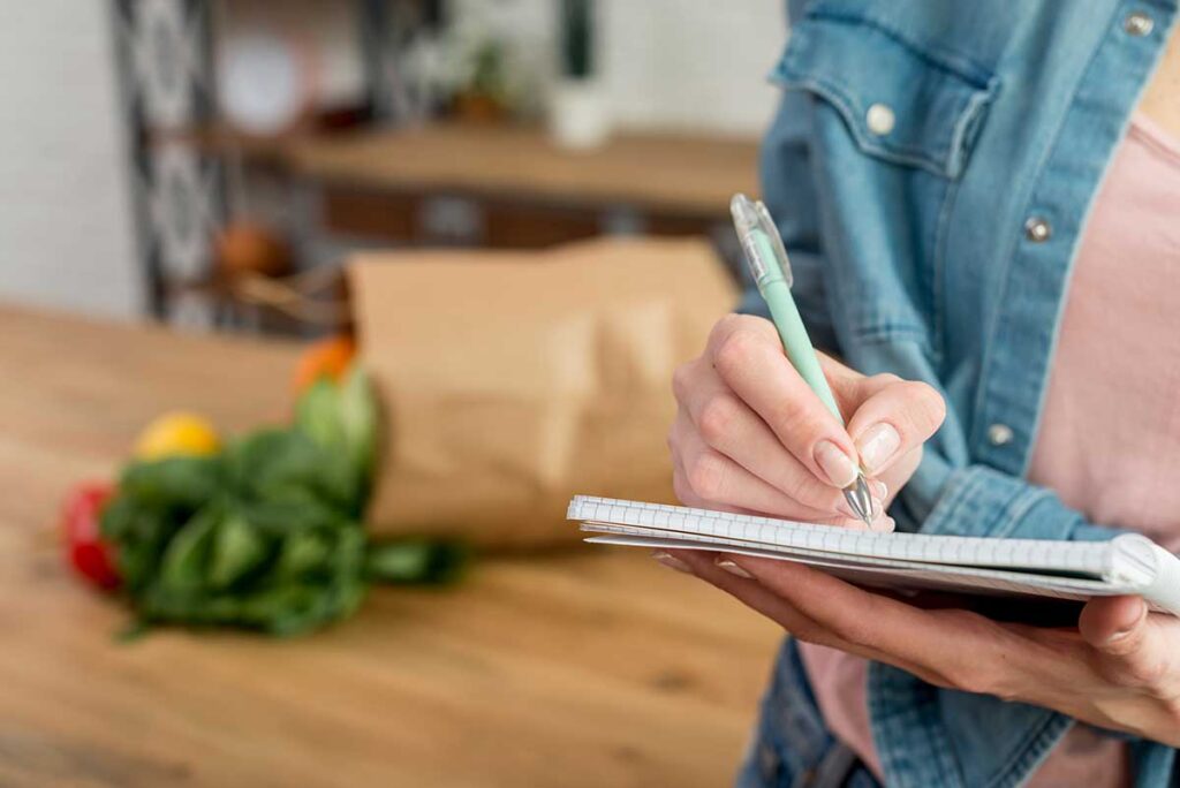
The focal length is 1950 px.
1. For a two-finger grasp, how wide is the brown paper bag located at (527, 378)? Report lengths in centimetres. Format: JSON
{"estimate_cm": 28.2}
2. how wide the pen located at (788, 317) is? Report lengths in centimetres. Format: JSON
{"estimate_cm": 1.0}
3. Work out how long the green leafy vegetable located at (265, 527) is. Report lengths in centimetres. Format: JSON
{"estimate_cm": 24.0}
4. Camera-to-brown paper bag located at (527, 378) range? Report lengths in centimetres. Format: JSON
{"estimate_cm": 140.5}
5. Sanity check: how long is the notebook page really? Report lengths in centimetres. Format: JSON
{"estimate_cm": 19.3}
